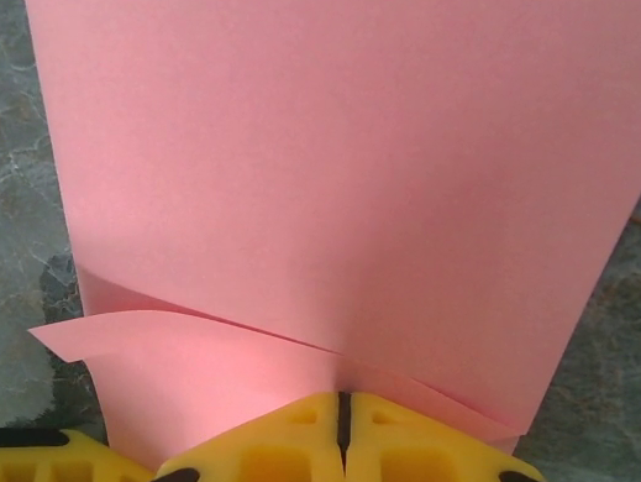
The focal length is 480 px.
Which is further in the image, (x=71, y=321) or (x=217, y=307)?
(x=71, y=321)

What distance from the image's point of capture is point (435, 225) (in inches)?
2.79

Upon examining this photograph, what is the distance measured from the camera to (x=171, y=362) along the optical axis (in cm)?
11.3

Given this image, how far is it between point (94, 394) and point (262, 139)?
0.098 meters

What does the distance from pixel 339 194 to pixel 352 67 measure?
1.9 cm

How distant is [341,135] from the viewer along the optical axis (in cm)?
7.3

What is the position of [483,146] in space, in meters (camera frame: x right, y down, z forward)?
(0.022, -0.013, 0.064)

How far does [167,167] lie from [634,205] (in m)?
0.076

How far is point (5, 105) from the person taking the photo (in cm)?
10.7

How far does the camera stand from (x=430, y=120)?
6.6 centimetres

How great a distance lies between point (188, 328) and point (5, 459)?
0.066 m

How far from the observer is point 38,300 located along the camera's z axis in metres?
0.131

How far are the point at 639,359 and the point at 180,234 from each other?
0.264 ft

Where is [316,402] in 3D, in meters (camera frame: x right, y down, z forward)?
(-0.001, 0.028, 0.085)

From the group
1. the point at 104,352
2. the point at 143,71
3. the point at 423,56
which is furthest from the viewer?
the point at 104,352

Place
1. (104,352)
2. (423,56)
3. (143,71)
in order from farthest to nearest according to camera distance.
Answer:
(104,352) → (143,71) → (423,56)

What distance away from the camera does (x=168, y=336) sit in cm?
11.0

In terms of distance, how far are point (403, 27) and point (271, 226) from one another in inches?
1.54

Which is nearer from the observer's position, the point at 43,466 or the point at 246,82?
the point at 246,82

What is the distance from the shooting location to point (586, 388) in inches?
2.77

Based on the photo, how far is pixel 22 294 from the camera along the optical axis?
5.25 inches

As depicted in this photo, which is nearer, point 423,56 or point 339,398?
point 423,56

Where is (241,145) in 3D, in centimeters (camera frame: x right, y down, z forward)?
(-1.3, -1.6, 8.2)
